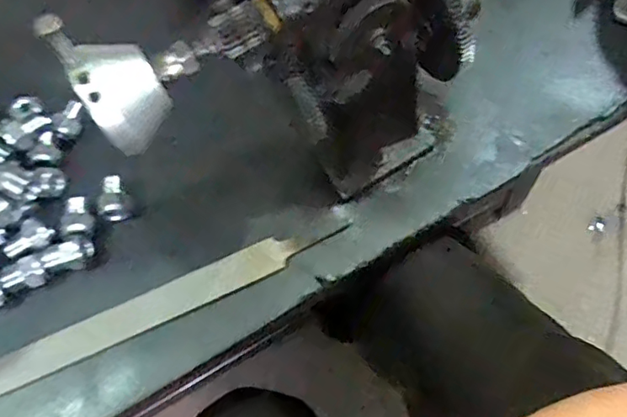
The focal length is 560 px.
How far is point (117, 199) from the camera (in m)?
0.39
